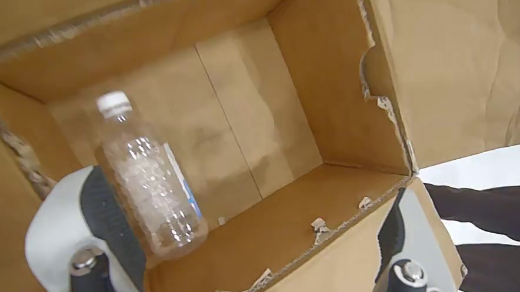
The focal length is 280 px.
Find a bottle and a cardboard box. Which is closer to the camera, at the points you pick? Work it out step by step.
Bottle: pixel (149, 177), depth ≈ 29.2 cm
Cardboard box: pixel (301, 69), depth ≈ 37.1 cm
Compare the depths: 29.2 < 37.1
Closer to the camera: bottle
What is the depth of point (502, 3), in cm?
21.7
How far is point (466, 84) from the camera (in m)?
0.257
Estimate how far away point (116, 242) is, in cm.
10.1
